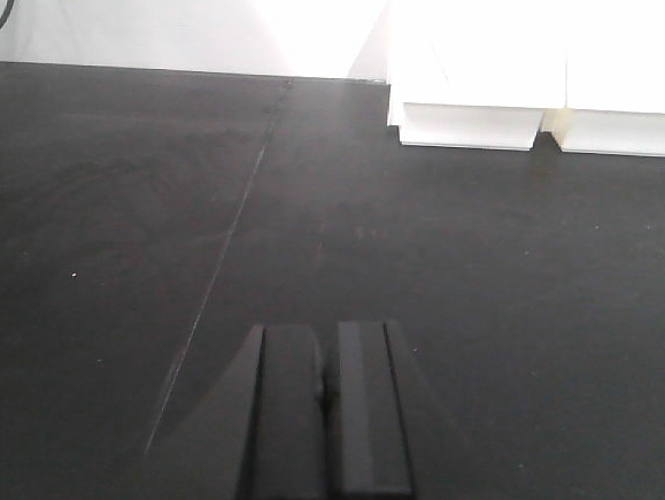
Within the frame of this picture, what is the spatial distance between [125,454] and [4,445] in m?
0.06

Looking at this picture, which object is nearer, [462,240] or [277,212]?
[462,240]

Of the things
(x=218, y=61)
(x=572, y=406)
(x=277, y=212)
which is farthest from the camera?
(x=218, y=61)

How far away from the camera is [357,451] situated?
7.8cm

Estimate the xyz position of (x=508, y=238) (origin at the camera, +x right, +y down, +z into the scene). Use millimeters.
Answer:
(133, -9, 435)

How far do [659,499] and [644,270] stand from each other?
0.19 meters

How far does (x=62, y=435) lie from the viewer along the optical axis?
0.926 feet

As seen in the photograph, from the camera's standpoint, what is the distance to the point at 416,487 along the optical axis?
0.07 m

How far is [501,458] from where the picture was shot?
0.28 meters

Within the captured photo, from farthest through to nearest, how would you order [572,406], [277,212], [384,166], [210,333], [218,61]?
[218,61] > [384,166] > [277,212] > [210,333] > [572,406]

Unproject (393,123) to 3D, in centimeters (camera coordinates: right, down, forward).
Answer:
(6.6, -13.6, 60.6)

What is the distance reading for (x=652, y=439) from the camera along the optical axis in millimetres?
290

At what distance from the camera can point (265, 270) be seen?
394 mm

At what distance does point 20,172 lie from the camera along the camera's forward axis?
19.66 inches

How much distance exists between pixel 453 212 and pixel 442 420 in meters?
0.39

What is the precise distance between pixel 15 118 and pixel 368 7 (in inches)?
16.77

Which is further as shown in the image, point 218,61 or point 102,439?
point 218,61

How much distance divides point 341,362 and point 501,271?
324 millimetres

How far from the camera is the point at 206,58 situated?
749 mm

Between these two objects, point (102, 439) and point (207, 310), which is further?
point (207, 310)

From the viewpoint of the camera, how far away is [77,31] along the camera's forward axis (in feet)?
2.42

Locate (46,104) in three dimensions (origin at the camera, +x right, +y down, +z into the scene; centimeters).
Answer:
(-32.3, -16.5, 63.6)

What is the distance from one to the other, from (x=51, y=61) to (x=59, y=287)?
1.709 ft
